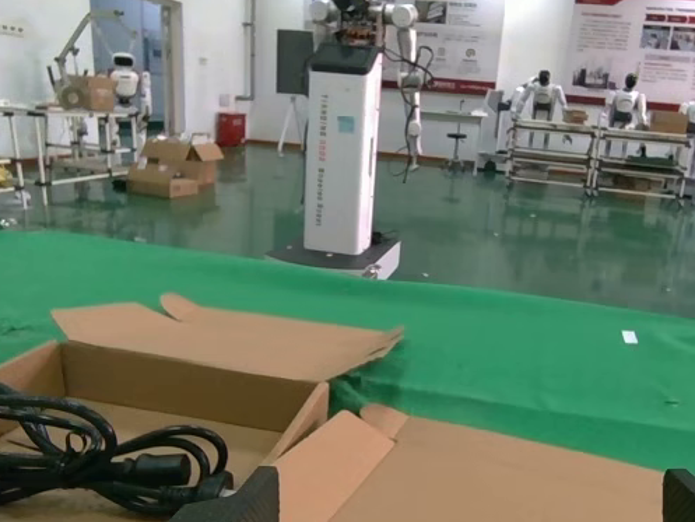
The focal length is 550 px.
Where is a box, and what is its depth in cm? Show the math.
Location: (667, 121)
Edge pixels: (652, 120), (687, 124)
Apparent span = √((687 - 652)² + (124 - 120)²) = 35 px
Real span ≈ 34.2 cm
Depth = focal length · real span / apparent span = 550 · 34.2 / 35 = 537.4 cm
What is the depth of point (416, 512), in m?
0.360
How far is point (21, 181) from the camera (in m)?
4.197
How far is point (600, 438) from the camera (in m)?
0.481
